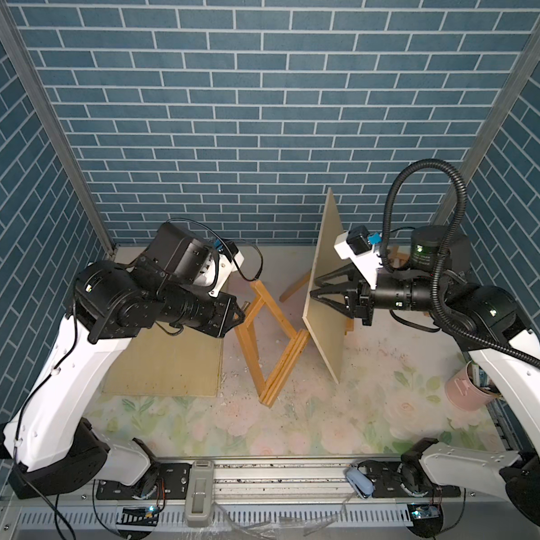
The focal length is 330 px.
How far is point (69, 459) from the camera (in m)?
0.42
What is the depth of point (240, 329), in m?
0.58
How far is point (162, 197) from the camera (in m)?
1.10
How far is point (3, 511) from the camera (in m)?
0.72
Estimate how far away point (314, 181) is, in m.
1.05
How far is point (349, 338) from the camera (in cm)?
98.1
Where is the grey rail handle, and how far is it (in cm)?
(200, 491), 72.3 cm
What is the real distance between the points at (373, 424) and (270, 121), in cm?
84.5
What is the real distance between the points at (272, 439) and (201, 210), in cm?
74.4
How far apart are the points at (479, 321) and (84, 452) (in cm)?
52.7
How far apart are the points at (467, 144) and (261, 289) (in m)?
0.82
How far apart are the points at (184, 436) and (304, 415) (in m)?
0.31
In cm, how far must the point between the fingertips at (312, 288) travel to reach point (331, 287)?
5.0
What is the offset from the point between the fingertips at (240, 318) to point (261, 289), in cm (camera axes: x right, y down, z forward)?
3.7, -5.1, 3.4
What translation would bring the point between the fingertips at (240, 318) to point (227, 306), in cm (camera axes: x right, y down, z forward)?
-1.5, -3.2, -10.4
